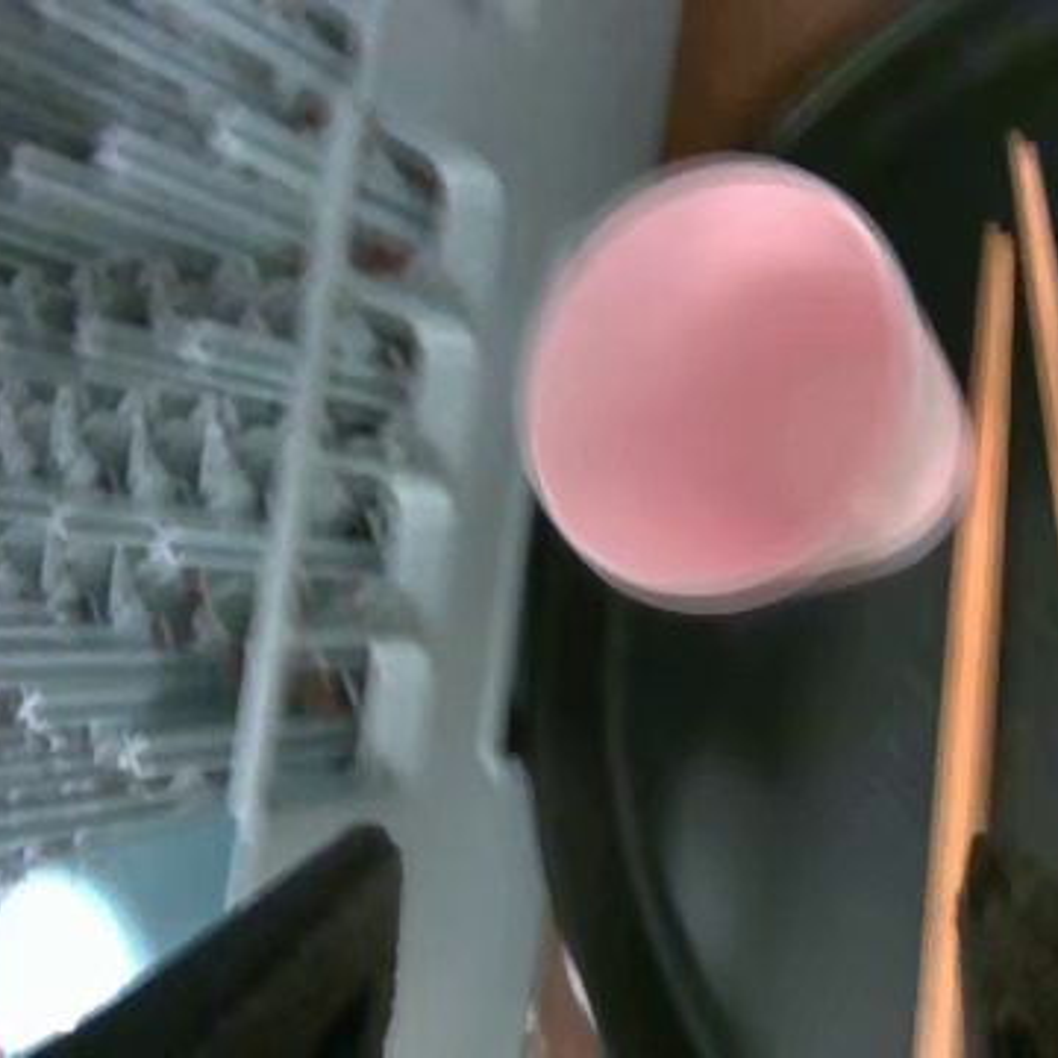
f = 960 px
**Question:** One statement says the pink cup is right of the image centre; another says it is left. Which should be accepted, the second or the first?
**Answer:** the first

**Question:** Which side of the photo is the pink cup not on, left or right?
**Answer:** left

